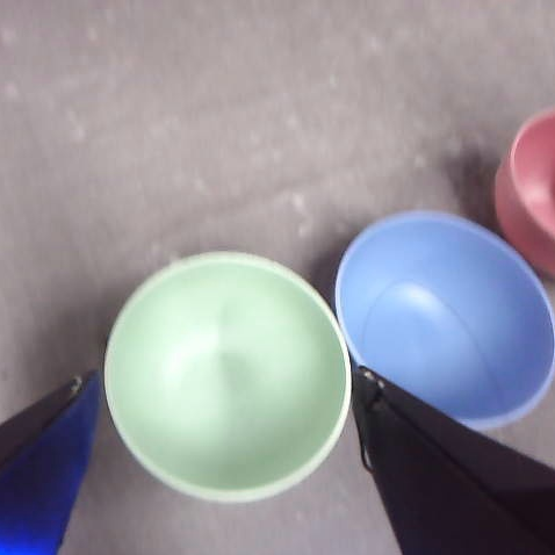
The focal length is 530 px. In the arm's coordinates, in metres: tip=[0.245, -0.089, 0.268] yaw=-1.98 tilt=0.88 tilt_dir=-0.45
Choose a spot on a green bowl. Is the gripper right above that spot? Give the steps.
Green bowl: at (224, 372)
Where the gripper would land: (209, 520)
Gap right in the picture: about 0.009 m
Gap up in the picture: about 0.099 m
Picture right, in the arm's axes = (cos(yaw), sin(yaw)) = (cos(-1.98), sin(-1.98)) = (-0.398, -0.917)
Picture up, in the arm's axes = (-sin(yaw), cos(yaw)) = (0.917, -0.398)
Move = gap right * picture right + gap up * picture up = 0.009 * (-0.398, -0.917) + 0.099 * (0.917, -0.398) = (0.087, -0.048) m
New position = tip + move = (0.245, -0.089) + (0.087, -0.048) = (0.332, -0.137) m
Distance to move = sqrt(0.087^2 + (-0.048)^2) = 0.099 m
Lined up (within 0.02 m)? 0.099 >= 0.02, so no
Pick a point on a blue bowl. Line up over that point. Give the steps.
Blue bowl: at (445, 315)
Where the gripper would land: (209, 520)
Gap right in the picture: about 0.183 m
Gap up in the picture: about 0.145 m
Picture right, in the arm's axes = (cos(yaw), sin(yaw)) = (cos(-1.98), sin(-1.98)) = (-0.398, -0.917)
Picture up, in the arm's axes = (-sin(yaw), cos(yaw)) = (0.917, -0.398)
Move = gap right * picture right + gap up * picture up = 0.183 * (-0.398, -0.917) + 0.145 * (0.917, -0.398) = (0.060, -0.226) m
New position = tip + move = (0.245, -0.089) + (0.060, -0.226) = (0.305, -0.315) m
Distance to move = sqrt(0.060^2 + (-0.226)^2) = 0.234 m
Already lined up (within 0.02 m)? 0.234 >= 0.02, so no
